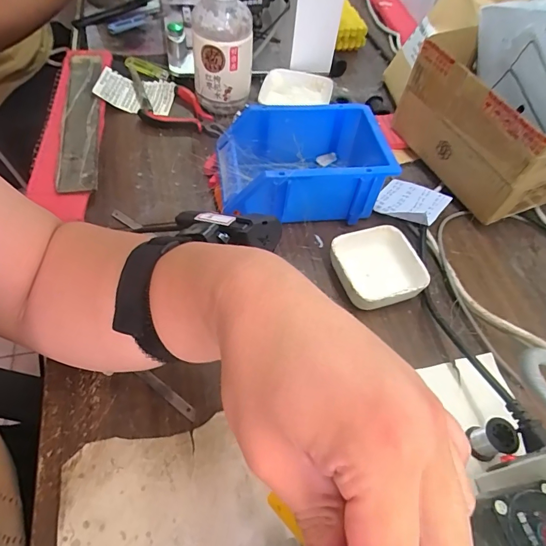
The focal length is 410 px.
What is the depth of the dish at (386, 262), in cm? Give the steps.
Endpoints: (360, 230), (397, 303)
Physical size ~ 8.5 cm
Size in pixels = sqrt((397 - 360)**2 + (303 - 230)**2) = 82 px
Distance from the camera = focal length * physical size / size in pixels = 410 * 8.5 / 82 = 42.5 cm
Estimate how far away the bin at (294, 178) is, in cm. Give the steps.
Endpoints: (217, 165), (400, 165)
Physical size ~ 20.8 cm
Size in pixels = 400 - 217 = 183 px
Distance from the camera = focal length * physical size / size in pixels = 410 * 20.8 / 183 = 46.6 cm
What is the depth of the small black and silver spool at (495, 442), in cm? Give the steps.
Endpoints: (470, 446), (517, 431)
Physical size ~ 4.0 cm
Size in pixels = sqrt((517 - 470)**2 + (446 - 431)**2) = 49 px
Distance from the camera = focal length * physical size / size in pixels = 410 * 4.0 / 49 = 33.5 cm
